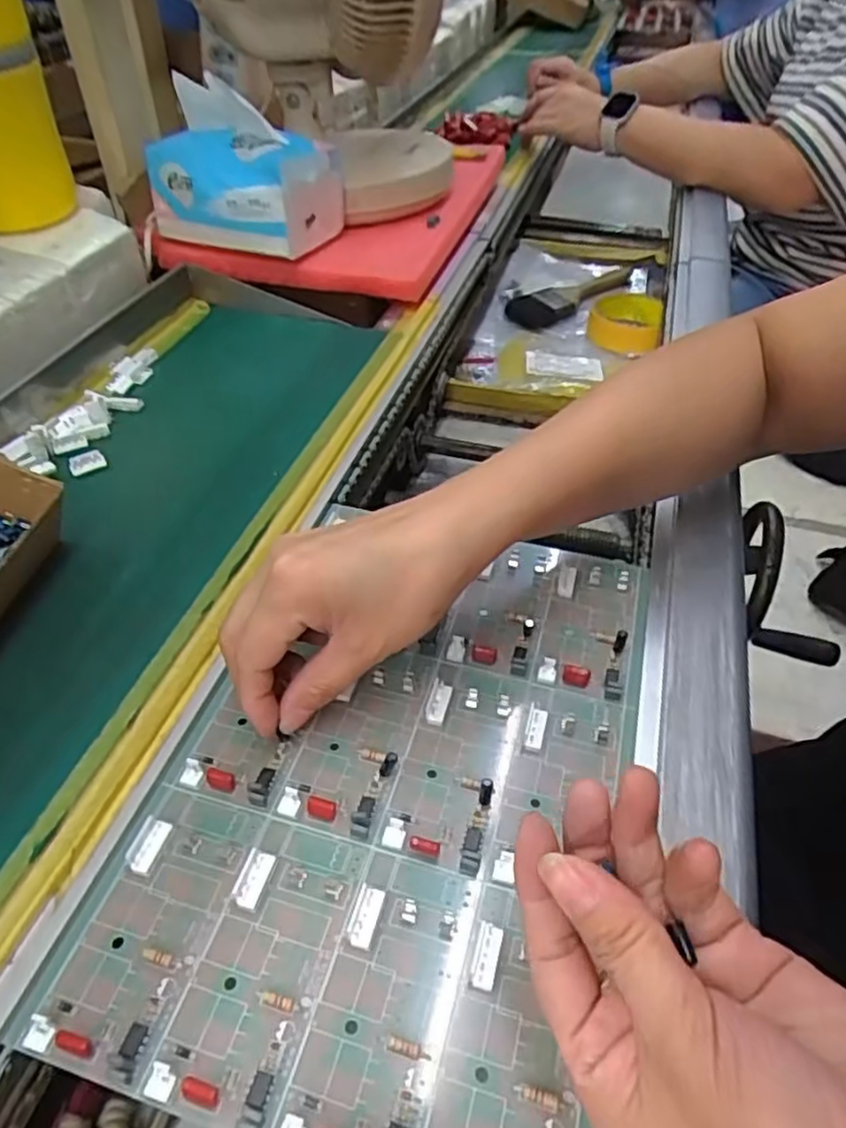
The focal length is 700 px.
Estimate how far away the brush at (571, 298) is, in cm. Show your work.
Edge pixels: (504, 315), (628, 283)
Physical span across the line of sight ≈ 14.6 cm
Apparent span = √((628 - 504)² + (315 - 283)²) = 128 px
Distance from the camera = focal length × physical span / apparent span = 700 × 14.6 / 128 = 79.8 cm
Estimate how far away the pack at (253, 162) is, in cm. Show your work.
Edge pixels: (146, 168), (338, 169)
Physical span across the line of sight ≈ 16.0 cm
Apparent span = √((338 - 146)² + (169 - 168)²) = 192 px
Distance from the camera = focal length × physical span / apparent span = 700 × 16.0 / 192 = 58.3 cm
